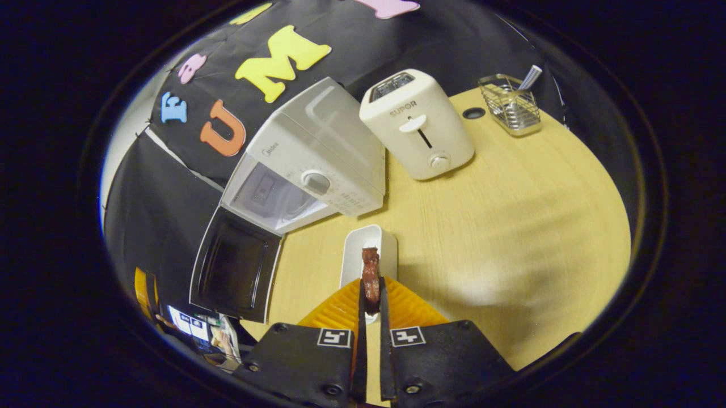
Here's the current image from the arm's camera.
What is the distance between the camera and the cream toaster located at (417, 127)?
19.6 cm
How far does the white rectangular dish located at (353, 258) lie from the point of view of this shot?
26.9 cm
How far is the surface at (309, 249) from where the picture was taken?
42.4 cm
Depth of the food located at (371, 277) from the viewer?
12.5 cm
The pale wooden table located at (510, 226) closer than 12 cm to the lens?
no
